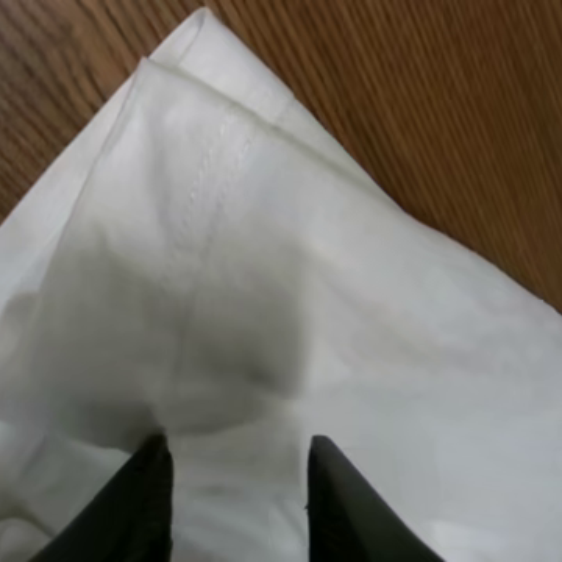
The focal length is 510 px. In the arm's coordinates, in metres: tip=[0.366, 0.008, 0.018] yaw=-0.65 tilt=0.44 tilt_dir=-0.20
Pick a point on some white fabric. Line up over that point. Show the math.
White fabric: at (206, 295)
Going straight down, the gripper lands at: (193, 393)
Gap right in the image ~ 0.003 m
Gap up in the image ~ 0.025 m
Image right, in the arm's axes = (cos(yaw), sin(yaw)) = (cos(-0.65), sin(-0.65)) = (0.796, -0.605)
Image up, in the arm's axes = (-sin(yaw), cos(yaw)) = (0.605, 0.796)
Move = gap right * image right + gap up * image up = 0.003 * (0.796, -0.605) + 0.025 * (0.605, 0.796) = (0.018, 0.018) m
New position = tip + move = (0.366, 0.008) + (0.018, 0.018) = (0.384, 0.026) m
Distance to move = sqrt(0.018**2 + 0.018**2) = 0.025 m
Already lined up (within 0.02 m)? 0.025 >= 0.02, so no
